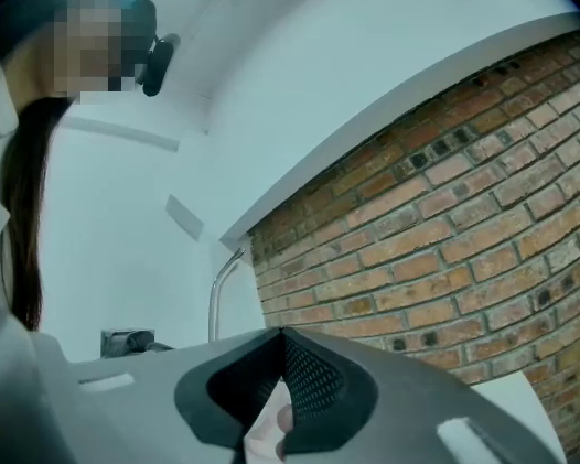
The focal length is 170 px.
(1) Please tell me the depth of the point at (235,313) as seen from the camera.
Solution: Approx. 24.9 inches
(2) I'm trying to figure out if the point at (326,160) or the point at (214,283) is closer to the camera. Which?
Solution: The point at (326,160)
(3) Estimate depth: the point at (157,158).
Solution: Approx. 29.1 inches
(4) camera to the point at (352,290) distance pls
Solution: Approx. 17.1 inches
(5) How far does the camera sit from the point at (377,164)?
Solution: Approx. 17.6 inches
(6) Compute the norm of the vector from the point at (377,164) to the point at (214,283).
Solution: Approx. 29.0 inches
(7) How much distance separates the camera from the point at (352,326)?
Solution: Approx. 16.2 inches
